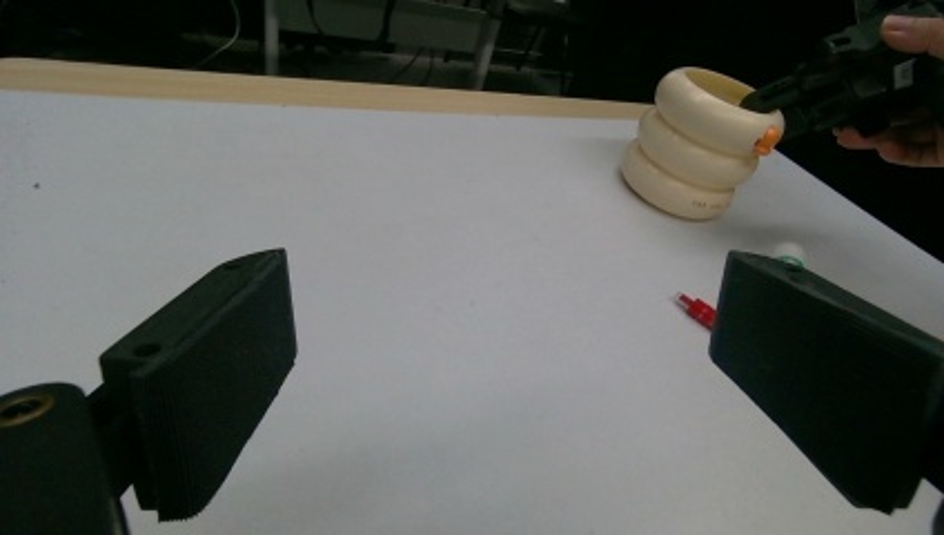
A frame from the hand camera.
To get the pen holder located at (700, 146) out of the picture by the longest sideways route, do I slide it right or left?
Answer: Left.
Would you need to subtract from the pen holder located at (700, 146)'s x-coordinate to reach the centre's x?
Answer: Yes.
